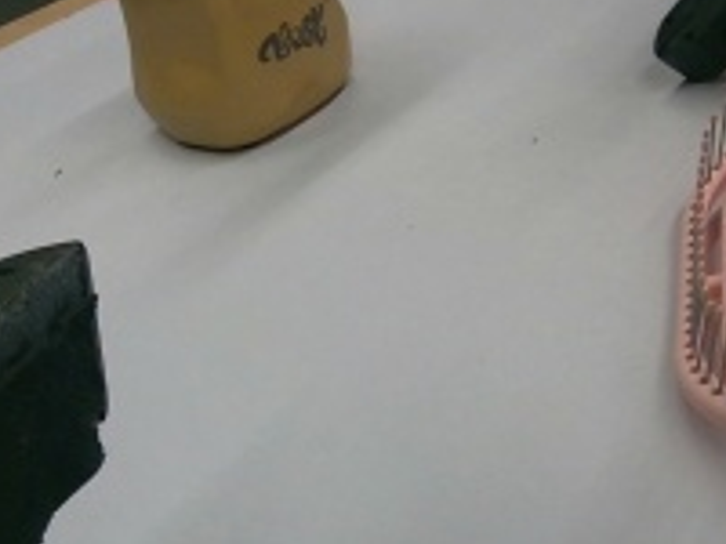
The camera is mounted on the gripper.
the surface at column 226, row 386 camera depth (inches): 8
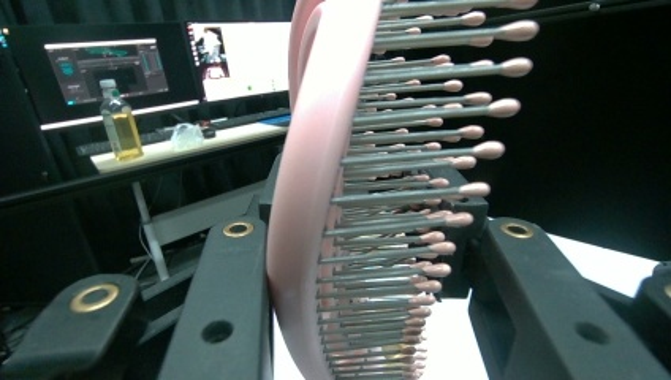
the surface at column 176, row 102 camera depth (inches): 61
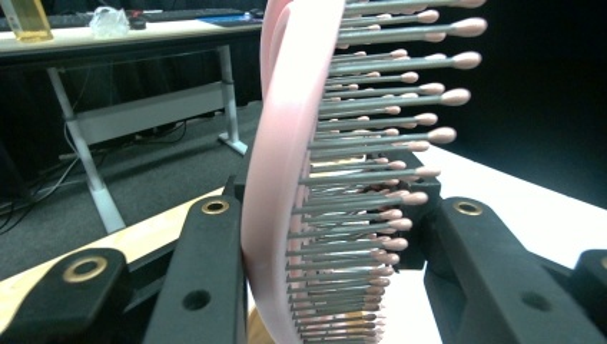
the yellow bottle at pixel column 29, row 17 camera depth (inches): 33
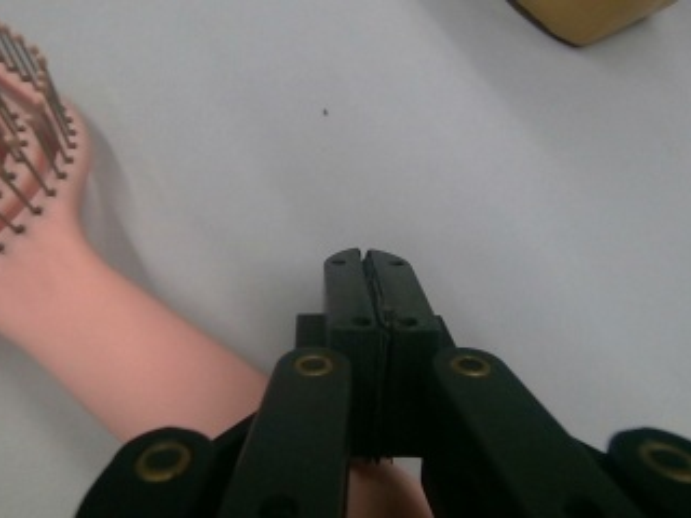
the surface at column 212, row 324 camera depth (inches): 4
